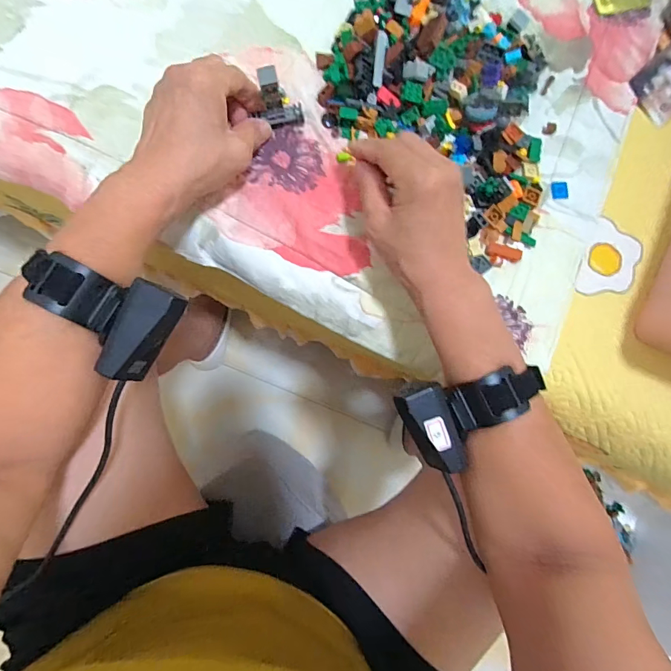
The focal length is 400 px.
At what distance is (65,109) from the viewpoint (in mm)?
326

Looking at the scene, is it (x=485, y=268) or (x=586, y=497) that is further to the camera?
(x=485, y=268)

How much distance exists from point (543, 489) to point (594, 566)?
5.2 centimetres

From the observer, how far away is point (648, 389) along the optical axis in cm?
39.3

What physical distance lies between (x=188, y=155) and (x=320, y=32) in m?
0.204

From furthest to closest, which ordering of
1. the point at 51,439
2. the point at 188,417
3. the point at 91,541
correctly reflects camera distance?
1. the point at 188,417
2. the point at 91,541
3. the point at 51,439

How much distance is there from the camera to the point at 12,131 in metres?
0.327

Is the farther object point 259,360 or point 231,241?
point 259,360

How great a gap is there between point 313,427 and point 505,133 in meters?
0.617

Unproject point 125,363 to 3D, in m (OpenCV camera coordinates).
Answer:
(-0.140, 0.019, 0.266)

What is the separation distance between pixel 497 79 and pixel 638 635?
43.2 cm

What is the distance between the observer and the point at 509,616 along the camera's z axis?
0.283 m

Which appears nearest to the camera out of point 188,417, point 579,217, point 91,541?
point 91,541

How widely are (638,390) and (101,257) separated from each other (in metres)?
0.480

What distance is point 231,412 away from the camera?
31.03 inches

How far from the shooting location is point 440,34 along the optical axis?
364 mm

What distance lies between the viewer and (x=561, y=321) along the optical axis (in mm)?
377

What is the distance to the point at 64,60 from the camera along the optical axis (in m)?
0.334

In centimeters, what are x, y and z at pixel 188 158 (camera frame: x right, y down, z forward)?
(-10.2, -12.2, 27.6)

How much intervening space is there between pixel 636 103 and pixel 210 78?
0.417m

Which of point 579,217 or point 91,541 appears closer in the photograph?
point 91,541

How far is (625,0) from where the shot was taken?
414 mm

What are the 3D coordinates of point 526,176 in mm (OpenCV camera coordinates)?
(183, -153, 382)
